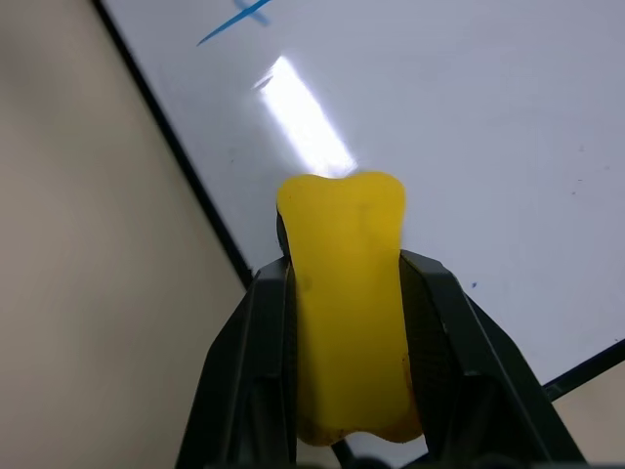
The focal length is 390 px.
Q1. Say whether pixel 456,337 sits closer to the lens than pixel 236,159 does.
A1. yep

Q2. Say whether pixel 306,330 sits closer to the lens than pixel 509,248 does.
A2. yep

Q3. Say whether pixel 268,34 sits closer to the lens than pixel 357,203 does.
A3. nope

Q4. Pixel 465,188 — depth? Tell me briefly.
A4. Pixel 465,188 lies at roughly 11.9cm from the camera.

